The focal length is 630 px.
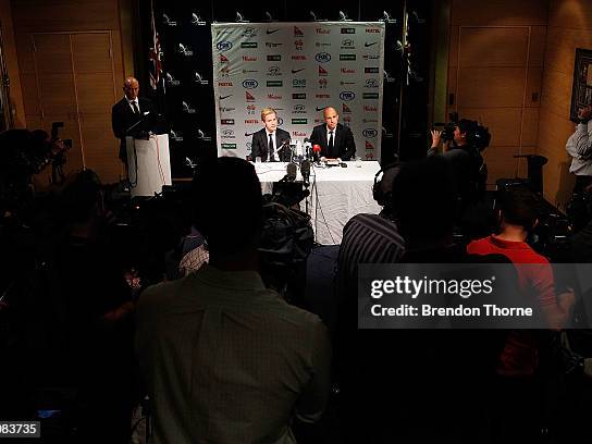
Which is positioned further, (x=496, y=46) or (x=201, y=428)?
(x=496, y=46)

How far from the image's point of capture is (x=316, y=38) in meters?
7.88

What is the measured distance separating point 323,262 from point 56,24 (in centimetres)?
488

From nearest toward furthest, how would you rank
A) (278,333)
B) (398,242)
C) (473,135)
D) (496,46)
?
(278,333) < (398,242) < (473,135) < (496,46)

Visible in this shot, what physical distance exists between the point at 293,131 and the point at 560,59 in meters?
3.30

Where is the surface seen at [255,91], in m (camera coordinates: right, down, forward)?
(-0.53, -1.68, 8.10)

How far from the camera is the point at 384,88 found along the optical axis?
8262 millimetres

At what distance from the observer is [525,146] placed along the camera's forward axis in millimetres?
7982

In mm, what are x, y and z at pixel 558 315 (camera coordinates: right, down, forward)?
(929, 329, 2214)

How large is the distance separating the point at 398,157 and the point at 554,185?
6.64 feet

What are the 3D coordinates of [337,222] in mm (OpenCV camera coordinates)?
(381, 5, 5694)

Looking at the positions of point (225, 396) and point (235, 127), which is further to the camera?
point (235, 127)

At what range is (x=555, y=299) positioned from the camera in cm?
221

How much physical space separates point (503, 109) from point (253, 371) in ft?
24.6

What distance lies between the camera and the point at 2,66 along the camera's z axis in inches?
296

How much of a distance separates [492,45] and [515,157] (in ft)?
4.60

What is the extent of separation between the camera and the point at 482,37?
25.0ft

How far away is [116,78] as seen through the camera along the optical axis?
798 cm

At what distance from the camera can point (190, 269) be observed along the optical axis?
279 cm

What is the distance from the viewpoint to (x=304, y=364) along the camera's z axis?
1.07 m

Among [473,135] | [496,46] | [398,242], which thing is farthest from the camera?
[496,46]

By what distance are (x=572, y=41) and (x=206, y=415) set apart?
699cm

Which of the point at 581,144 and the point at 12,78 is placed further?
the point at 12,78
